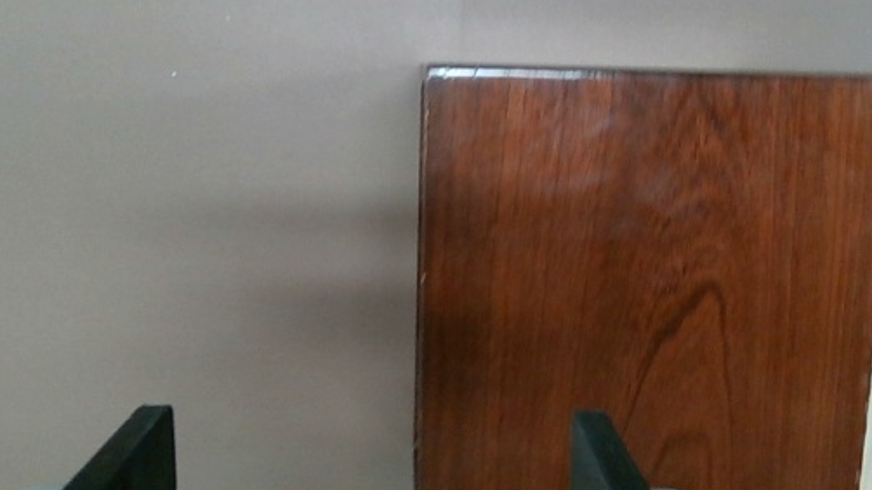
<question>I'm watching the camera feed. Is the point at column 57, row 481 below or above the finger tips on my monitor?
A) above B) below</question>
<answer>B</answer>
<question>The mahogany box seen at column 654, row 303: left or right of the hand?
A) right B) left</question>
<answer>A</answer>
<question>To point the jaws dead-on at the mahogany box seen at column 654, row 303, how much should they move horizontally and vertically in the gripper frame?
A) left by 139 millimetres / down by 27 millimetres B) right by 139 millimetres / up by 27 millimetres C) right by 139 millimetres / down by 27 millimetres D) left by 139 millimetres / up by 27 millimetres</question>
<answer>C</answer>
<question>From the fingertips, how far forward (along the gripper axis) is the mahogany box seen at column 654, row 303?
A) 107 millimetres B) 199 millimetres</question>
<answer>B</answer>
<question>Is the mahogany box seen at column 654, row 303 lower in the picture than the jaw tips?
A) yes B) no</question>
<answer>B</answer>
